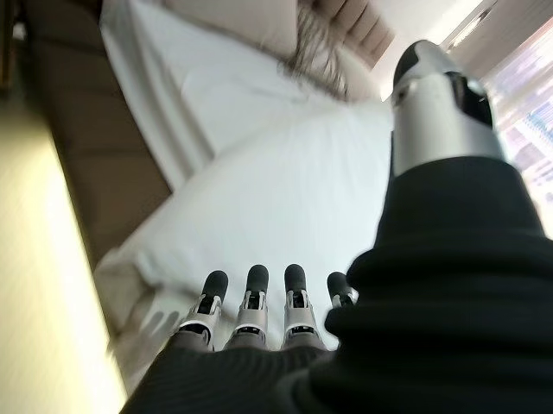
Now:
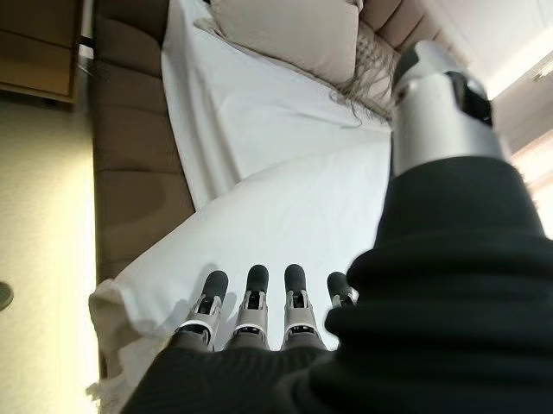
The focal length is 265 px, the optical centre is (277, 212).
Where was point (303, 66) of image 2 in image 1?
[251, 39]
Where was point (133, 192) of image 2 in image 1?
[107, 175]
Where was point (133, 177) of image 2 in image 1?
[103, 160]
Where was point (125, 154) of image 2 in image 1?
[89, 138]
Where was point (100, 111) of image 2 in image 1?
[50, 95]
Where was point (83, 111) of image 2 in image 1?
[22, 95]
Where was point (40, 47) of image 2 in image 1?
out of view
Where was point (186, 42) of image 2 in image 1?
[131, 17]
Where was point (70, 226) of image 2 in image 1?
[36, 217]
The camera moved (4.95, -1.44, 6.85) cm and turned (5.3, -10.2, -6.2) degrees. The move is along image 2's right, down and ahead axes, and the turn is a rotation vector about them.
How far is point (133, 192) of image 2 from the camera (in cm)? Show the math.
Same point in image 1: (107, 175)
Lens distortion: small
With the camera's turn undone = (107, 175) rotated by (-5.3, 10.2, 6.2) degrees = (172, 188)
Shift in x = 172 − 133 = 39 px
Pixels from centre = 172 − 277 = -105 px
Depth = (focal length × move right − pixels from centre × move ahead) ÷ shift = (265 × 4.95 − (-105) × 6.85) ÷ 39 = (1311.75 − (-719.25)) ÷ 39 = 2031 ÷ 39 = 52.1 cm
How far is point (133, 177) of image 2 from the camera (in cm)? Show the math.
Same point in image 1: (103, 160)
Lens distortion: small
With the camera's turn undone = (103, 160) rotated by (-5.3, 10.2, 6.2) degrees = (170, 174)
Shift in x = 170 − 133 = 37 px
Pixels from centre = 170 − 277 = -107 px
Depth = (focal length × move right − pixels from centre × move ahead) ÷ shift = (265 × 4.95 − (-107) × 6.85) ÷ 37 = (1311.75 − (-732.95)) ÷ 37 = 2044.7 ÷ 37 = 55.3 cm
